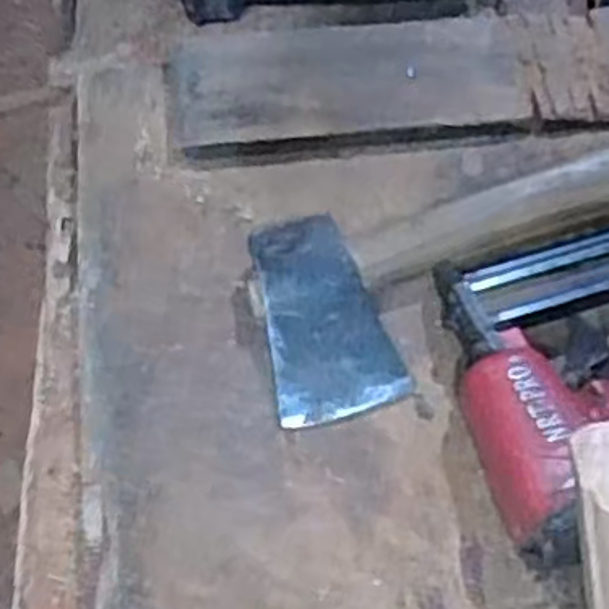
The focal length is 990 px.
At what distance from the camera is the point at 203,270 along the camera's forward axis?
580 mm

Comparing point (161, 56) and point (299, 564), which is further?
point (161, 56)

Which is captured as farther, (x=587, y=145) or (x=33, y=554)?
(x=587, y=145)

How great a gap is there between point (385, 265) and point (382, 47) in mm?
173

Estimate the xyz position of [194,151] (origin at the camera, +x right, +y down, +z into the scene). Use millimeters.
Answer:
(-67, -93, 610)

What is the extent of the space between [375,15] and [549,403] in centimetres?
35.9

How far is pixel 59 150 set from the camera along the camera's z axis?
660 millimetres

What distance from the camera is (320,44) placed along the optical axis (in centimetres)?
63.8

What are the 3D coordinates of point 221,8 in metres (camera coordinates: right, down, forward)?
(-0.057, -0.205, 0.696)

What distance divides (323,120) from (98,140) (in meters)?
0.143

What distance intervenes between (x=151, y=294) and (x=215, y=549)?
0.157 metres

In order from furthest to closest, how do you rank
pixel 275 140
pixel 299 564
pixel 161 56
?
pixel 161 56, pixel 275 140, pixel 299 564

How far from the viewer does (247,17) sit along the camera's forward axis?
0.710 metres

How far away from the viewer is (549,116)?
617 millimetres

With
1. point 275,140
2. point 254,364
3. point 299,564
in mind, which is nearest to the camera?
point 299,564

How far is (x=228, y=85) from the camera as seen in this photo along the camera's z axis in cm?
63.0

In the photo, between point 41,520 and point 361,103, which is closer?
point 41,520

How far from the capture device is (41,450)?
550 mm

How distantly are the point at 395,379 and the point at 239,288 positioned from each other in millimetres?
107

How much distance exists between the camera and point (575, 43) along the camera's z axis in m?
0.641

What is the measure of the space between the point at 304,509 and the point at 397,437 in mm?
62

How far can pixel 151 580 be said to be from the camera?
48.8 centimetres

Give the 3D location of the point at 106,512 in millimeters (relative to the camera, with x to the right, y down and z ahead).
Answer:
(-101, 106, 509)
